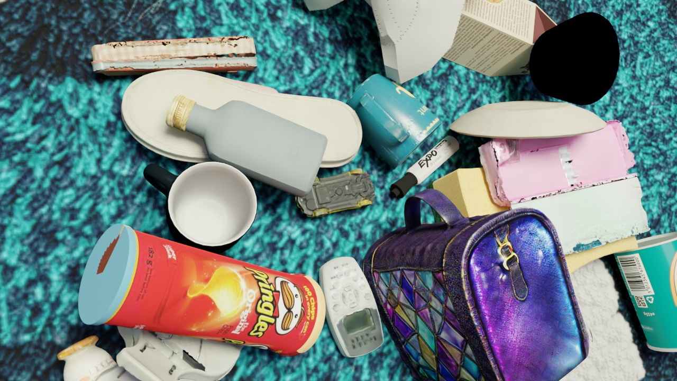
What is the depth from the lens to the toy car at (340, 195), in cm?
59.7
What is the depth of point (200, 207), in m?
0.465
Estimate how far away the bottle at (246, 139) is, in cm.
51.0
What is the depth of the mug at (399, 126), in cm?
60.4
